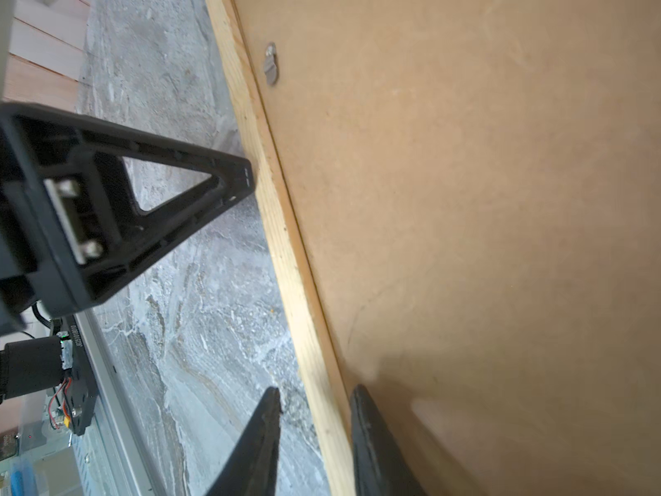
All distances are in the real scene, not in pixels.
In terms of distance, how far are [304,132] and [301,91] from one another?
0.73 inches

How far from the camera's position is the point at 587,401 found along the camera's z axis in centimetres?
7.0

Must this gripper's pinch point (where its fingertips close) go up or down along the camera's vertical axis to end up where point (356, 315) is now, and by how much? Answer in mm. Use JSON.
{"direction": "up", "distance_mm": 25}

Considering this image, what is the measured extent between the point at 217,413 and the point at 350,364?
0.395ft

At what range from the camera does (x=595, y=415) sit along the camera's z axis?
0.070 meters

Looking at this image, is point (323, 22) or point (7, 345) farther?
point (7, 345)

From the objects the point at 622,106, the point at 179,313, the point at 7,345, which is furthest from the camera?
the point at 7,345

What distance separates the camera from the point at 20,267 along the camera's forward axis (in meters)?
0.080

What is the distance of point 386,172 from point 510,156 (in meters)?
0.036

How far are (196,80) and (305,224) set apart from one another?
0.547 feet

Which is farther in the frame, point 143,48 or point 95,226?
point 143,48

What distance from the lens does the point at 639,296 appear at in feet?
0.215

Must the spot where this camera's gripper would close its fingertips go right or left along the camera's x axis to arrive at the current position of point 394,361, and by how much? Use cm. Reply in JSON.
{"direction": "right", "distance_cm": 2.9}

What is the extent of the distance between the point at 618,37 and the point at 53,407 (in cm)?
59.0

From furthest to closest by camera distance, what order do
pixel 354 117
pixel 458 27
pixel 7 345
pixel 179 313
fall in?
pixel 7 345 → pixel 179 313 → pixel 354 117 → pixel 458 27

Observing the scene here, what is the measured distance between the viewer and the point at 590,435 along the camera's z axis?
70mm

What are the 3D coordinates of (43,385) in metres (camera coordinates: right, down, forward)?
(-0.356, 0.161, 0.324)

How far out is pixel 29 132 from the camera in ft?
0.254

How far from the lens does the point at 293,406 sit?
14.0cm

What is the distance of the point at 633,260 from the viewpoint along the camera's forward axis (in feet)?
0.217

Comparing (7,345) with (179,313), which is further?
(7,345)

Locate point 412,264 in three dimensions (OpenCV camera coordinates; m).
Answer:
(0.027, 0.005, 0.094)

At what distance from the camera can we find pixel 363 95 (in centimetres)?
10.5

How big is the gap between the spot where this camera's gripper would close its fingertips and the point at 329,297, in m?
0.036

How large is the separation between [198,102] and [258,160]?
0.114m

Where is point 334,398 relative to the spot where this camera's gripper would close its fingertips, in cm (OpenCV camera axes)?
(0.8, 0.5, 1.2)

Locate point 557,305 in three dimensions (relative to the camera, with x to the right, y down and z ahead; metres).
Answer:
(0.057, 0.013, 0.073)
